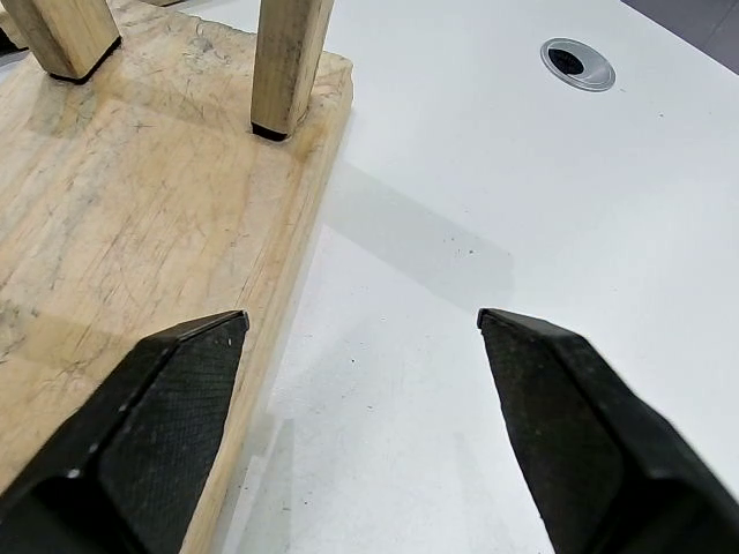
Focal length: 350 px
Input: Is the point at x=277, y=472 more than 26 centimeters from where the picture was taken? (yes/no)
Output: no
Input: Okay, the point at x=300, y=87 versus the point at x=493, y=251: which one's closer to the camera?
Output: the point at x=300, y=87
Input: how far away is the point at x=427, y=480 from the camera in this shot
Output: 13.4 centimeters
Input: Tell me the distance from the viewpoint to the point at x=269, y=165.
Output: 16.4 centimeters
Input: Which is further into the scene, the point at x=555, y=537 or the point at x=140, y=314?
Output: the point at x=140, y=314
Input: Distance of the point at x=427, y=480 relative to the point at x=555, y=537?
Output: 7.4 centimeters
